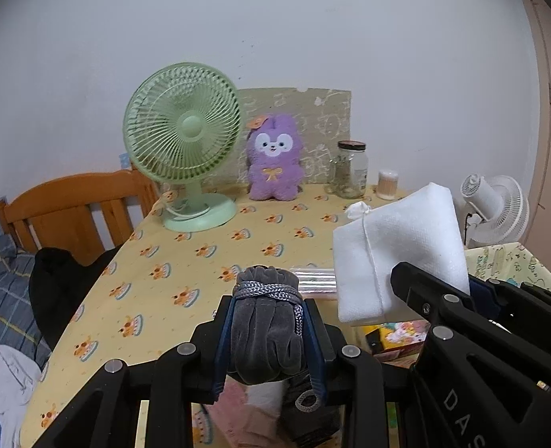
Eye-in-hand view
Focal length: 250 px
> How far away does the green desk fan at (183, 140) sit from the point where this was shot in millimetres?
~364 mm.
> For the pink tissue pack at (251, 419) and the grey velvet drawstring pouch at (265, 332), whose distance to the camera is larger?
The pink tissue pack.
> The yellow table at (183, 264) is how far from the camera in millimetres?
~387 mm.
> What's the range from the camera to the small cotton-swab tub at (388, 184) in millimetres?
~599 mm.
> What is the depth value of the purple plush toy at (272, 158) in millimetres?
~576 mm.
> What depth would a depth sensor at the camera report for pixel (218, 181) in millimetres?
~699 mm.
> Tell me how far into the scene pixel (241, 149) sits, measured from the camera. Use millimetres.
~662 mm.
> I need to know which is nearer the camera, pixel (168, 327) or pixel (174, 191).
Pixel (168, 327).
